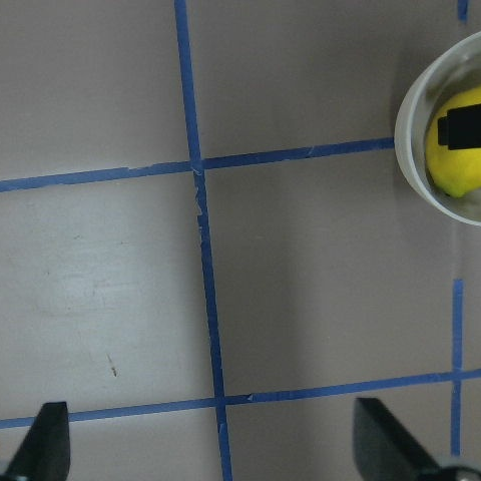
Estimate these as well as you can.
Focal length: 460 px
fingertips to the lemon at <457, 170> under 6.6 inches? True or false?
False
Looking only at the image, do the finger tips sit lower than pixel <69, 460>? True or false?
False
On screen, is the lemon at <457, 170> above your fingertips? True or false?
True
